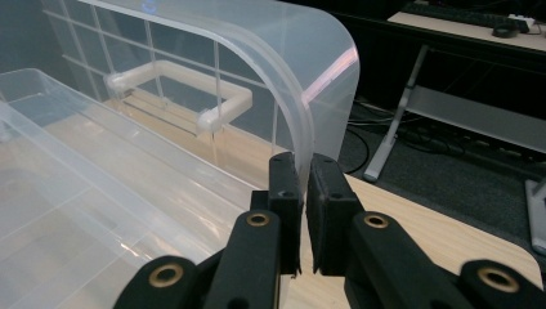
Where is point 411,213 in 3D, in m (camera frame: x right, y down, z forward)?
(0.209, 0.088, 0.420)

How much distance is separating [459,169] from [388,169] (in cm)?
42.0

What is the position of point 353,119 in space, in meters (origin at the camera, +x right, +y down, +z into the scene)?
(0.552, -0.243, 1.916)

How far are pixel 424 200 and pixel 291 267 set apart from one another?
151.9cm

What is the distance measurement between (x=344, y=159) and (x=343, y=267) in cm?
157.4

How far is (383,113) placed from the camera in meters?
1.971

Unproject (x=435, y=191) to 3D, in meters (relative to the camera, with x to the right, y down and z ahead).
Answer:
(0.842, 0.189, 1.437)

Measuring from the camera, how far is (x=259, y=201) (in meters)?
0.085

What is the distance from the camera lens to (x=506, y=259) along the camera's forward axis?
36.8cm

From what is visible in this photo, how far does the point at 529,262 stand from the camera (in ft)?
1.203

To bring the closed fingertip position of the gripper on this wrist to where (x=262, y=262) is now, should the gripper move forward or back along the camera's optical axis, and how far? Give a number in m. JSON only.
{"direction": "back", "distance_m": 0.056}

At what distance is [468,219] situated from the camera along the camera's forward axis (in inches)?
51.38

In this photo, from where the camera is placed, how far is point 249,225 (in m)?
0.068

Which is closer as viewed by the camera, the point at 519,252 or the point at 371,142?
the point at 519,252

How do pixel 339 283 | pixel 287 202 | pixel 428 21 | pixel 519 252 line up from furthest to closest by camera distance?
1. pixel 428 21
2. pixel 519 252
3. pixel 339 283
4. pixel 287 202

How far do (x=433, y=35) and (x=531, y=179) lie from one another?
1.220 m

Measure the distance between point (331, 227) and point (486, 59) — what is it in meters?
1.121

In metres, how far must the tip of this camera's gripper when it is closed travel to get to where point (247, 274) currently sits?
0.063

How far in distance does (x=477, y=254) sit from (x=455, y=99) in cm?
131.3

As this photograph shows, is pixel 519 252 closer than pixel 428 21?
Yes

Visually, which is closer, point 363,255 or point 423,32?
point 363,255

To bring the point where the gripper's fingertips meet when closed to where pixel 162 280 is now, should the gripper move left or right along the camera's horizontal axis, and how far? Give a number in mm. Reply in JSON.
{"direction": "left", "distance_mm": 30}

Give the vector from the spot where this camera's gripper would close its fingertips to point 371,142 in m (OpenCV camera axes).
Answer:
(0.605, -0.084, 1.628)

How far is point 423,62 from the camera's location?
137.8 cm

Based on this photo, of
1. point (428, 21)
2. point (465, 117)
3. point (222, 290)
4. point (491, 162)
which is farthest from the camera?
point (491, 162)

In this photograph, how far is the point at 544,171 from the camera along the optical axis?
1.601m

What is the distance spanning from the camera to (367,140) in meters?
1.747
